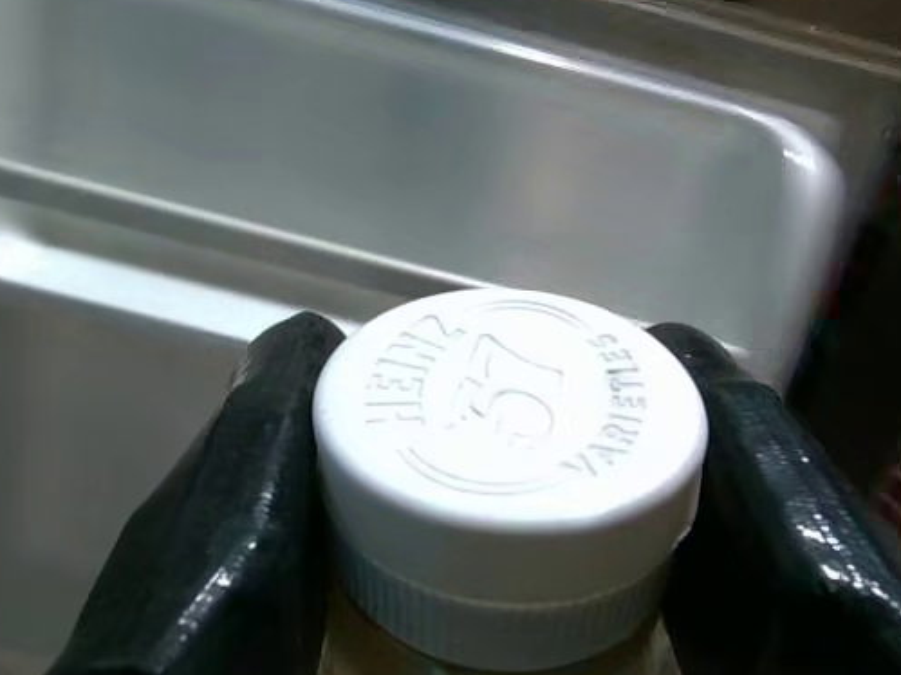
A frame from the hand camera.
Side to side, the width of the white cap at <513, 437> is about 3.2 cm.
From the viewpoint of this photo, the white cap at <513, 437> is 6.4 cm away.
